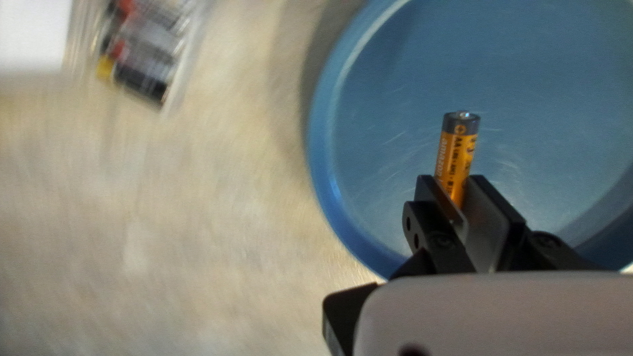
sensor-to-spot at x=420, y=181 distance: 5.9 inches
true distance the spot at x=420, y=181 to the spot at x=168, y=122: 8.1 inches
straight-line distance the spot at x=259, y=130 to the spot at x=331, y=208: 3.2 inches
the spot at x=55, y=192 distance to camera: 12.3 inches
the spot at x=334, y=154-to-spot at x=63, y=161 depth gap: 1.6 inches
the spot at x=259, y=130 camera depth: 10.3 inches
